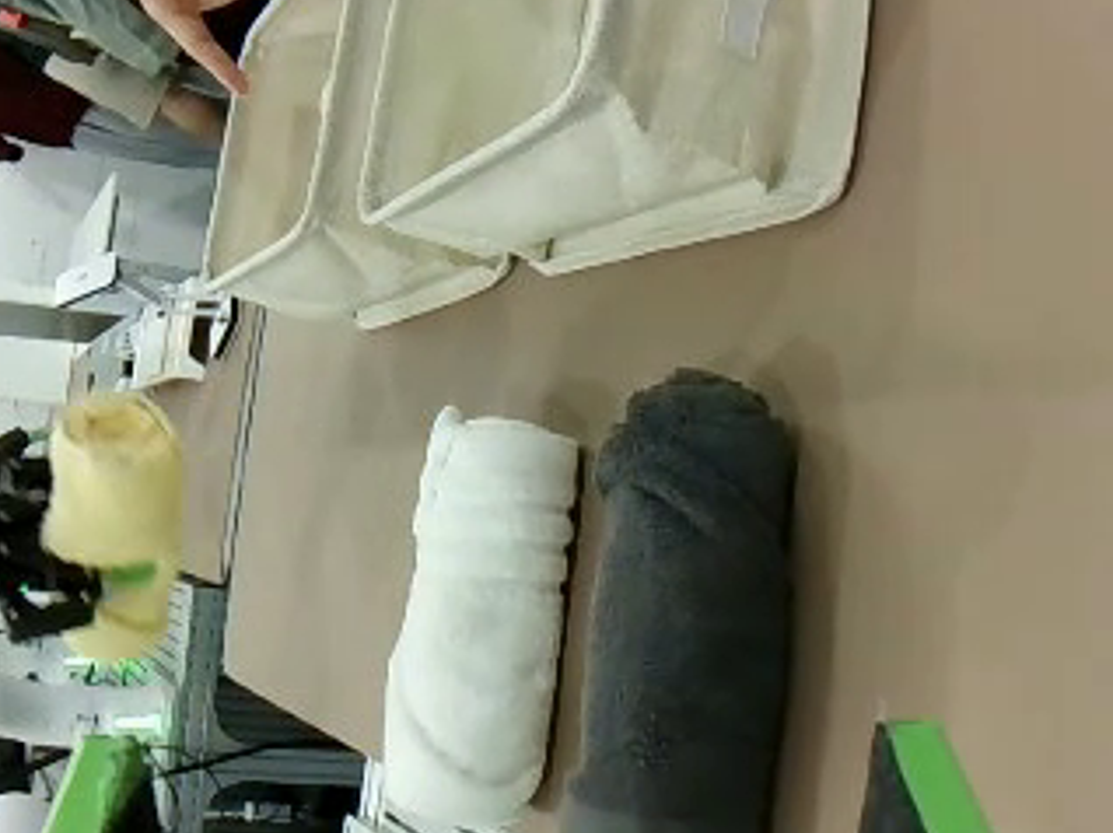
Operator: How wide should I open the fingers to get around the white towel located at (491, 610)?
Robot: 0.082 m.
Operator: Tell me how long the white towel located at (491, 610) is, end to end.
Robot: 0.209 m.
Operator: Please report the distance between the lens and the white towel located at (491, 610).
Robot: 0.626 m.
